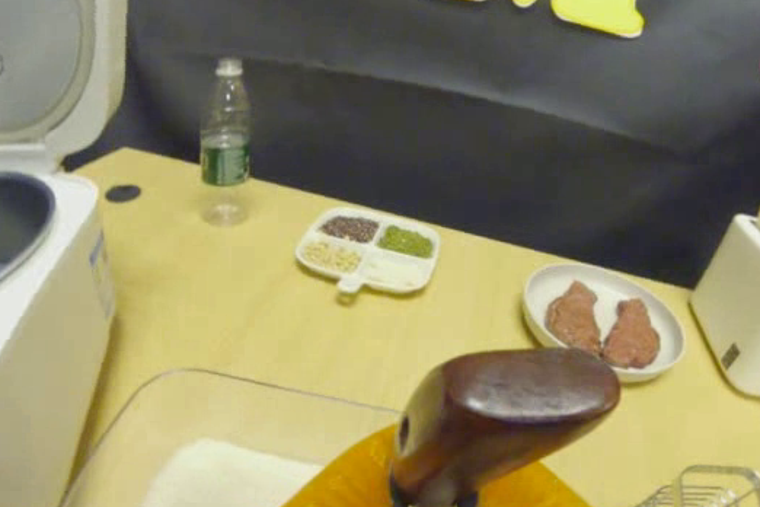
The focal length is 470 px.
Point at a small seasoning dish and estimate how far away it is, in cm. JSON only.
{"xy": [363, 246], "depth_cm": 58.1}
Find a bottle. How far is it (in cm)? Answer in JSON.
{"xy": [226, 112], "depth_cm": 49.9}
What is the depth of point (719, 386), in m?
0.447
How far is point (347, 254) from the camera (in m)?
0.556
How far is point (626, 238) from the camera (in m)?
0.769
